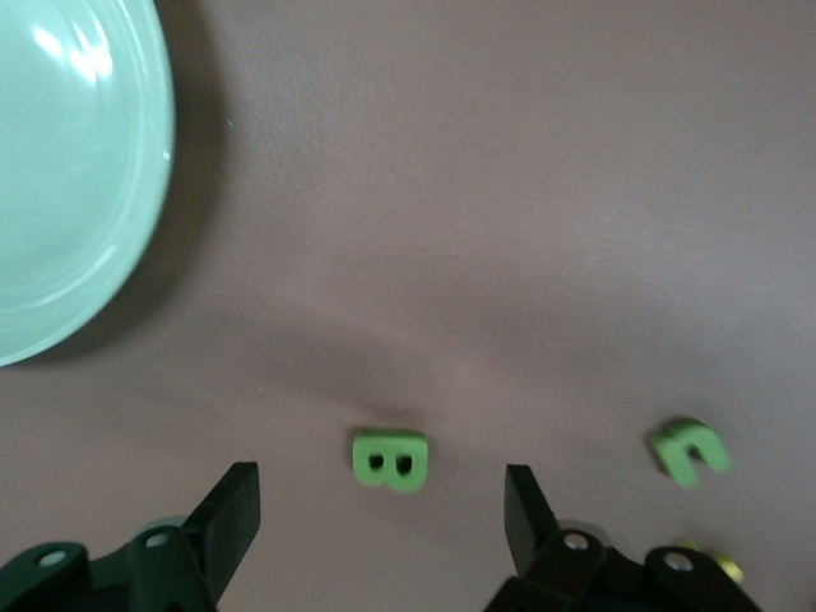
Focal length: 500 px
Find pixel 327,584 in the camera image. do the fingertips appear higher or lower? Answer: higher
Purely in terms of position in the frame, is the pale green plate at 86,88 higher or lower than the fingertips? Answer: higher
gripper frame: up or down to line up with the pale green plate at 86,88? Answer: up
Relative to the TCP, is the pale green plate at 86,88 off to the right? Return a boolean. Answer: false
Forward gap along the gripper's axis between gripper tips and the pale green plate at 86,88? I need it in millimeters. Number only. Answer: 27
